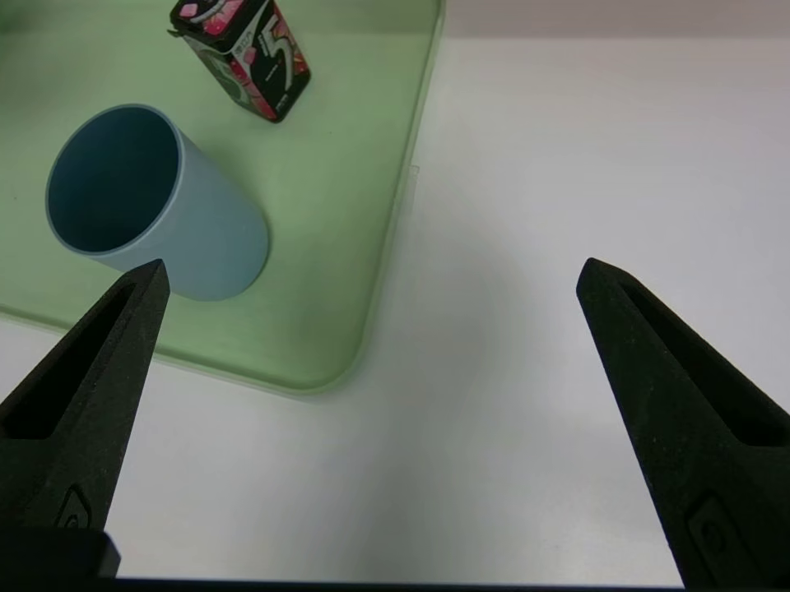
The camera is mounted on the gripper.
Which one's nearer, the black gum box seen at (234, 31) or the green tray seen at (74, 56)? black gum box
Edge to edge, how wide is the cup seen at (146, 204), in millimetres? 65
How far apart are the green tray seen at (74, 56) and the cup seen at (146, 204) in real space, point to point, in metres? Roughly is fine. 0.20
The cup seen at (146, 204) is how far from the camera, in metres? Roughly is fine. 0.29
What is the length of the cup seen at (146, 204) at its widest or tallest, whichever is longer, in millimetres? 113
